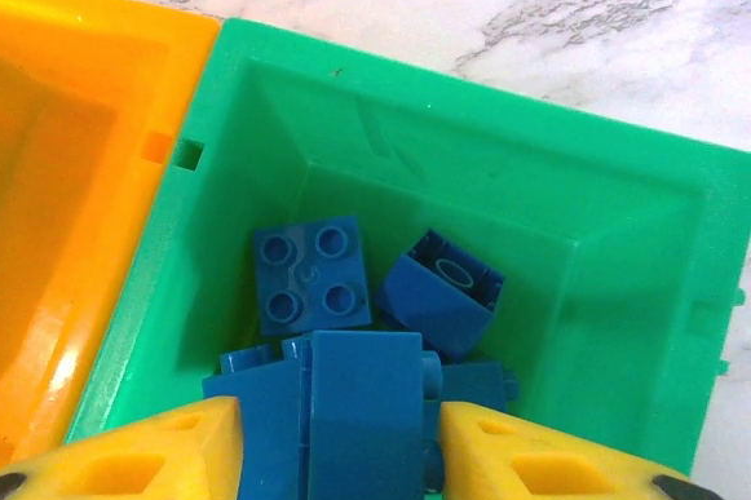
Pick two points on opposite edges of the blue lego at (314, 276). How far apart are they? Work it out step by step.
Actual span ≈ 3.1 cm
Endpoints: (257, 283), (364, 270)
Span in pixels = sqrt((364 - 257)^2 + (283 - 270)^2) = 108 px
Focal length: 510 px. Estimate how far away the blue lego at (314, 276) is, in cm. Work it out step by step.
Depth = focal length * actual span / span in pixels = 510 * 3.1 / 108 = 14.6 cm
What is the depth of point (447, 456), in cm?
8.6
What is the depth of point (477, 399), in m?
0.128
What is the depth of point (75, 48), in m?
0.147
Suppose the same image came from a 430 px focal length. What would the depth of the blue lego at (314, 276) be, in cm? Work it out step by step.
Depth = focal length * actual span / span in pixels = 430 * 3.1 / 108 = 12.3 cm
